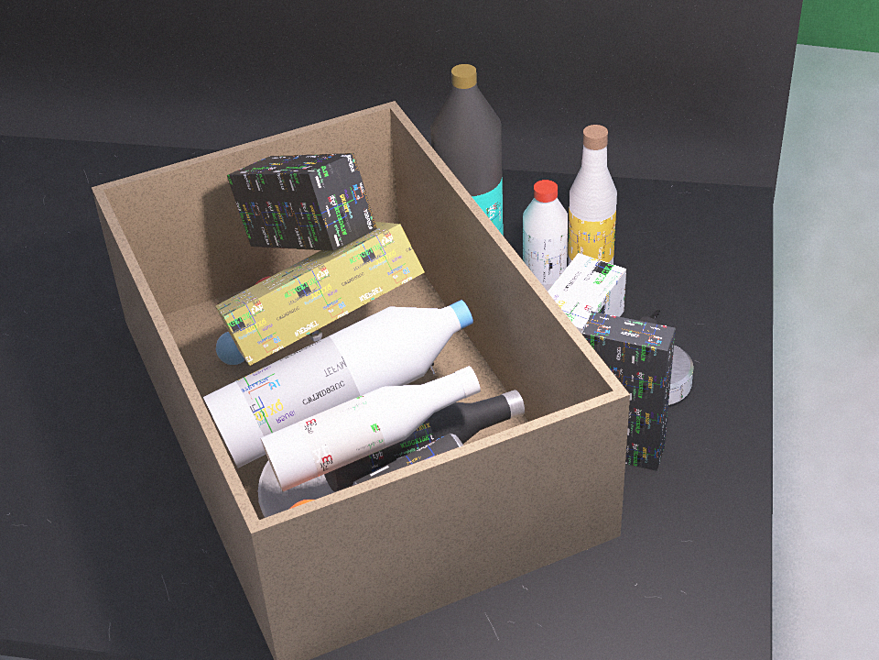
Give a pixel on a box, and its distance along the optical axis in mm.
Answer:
[302, 202], 1612 mm

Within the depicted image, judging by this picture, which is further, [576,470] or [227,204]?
[227,204]

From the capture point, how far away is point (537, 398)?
5.379 ft

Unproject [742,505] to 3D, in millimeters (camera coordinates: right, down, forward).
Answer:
(339, 197, 1590)

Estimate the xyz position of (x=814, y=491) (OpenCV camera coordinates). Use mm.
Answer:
(713, 308, 2699)

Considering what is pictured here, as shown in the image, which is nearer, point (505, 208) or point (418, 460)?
point (418, 460)

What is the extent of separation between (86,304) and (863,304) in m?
1.83

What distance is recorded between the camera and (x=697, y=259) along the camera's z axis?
1.91 metres

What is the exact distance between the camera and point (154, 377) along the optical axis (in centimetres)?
173.0

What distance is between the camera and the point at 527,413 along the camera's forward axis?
1.69 m

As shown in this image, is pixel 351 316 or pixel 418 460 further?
pixel 351 316

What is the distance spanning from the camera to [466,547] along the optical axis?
1459 millimetres

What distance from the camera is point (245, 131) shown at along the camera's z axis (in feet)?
7.29

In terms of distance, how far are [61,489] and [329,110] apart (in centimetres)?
78.0

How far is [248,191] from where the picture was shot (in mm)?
1687

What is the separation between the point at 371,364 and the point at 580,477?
26.7 centimetres

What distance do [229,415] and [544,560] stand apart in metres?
0.38

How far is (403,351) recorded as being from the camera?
5.157ft
